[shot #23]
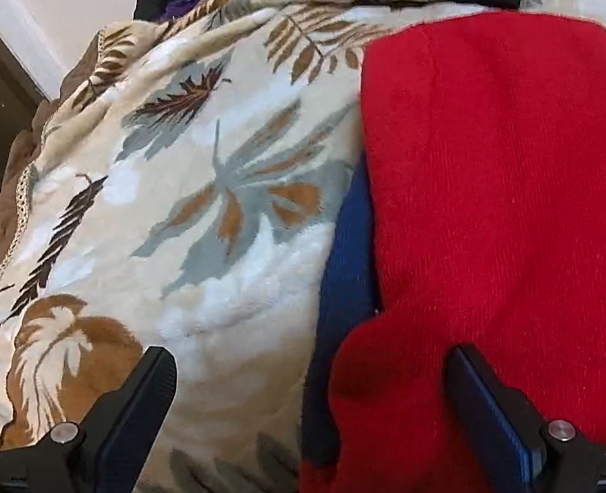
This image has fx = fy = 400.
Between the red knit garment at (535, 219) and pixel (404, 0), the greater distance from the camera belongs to pixel (404, 0).
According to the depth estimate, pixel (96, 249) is 259 mm from the camera.
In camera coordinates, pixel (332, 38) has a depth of 311 mm.
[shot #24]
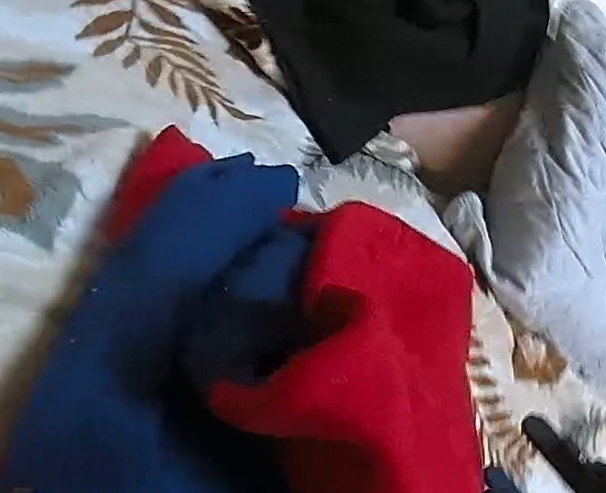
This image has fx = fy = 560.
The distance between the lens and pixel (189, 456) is 173 mm.
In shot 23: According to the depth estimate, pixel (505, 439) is 67 mm from the camera.
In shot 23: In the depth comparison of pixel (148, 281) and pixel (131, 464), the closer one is pixel (131, 464).
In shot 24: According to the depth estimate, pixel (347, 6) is 455 mm from the camera.
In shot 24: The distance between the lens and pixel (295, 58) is 438 mm.
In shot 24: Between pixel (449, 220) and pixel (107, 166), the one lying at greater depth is pixel (449, 220).
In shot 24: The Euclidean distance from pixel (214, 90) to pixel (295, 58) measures 102 mm.
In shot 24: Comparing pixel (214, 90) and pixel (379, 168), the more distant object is pixel (379, 168).
